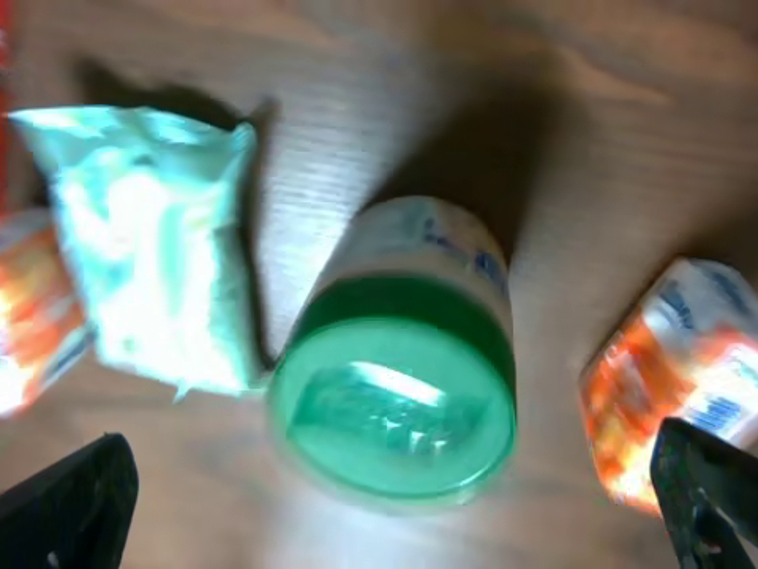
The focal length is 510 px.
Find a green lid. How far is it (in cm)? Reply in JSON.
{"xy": [392, 397], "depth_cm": 13.5}
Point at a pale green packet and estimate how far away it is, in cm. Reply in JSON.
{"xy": [142, 166], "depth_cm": 18.1}
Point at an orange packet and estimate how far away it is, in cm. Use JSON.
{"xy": [5, 308], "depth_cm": 19.1}
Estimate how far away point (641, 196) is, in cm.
17.7
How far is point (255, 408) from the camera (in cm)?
26.2
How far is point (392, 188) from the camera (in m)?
0.192
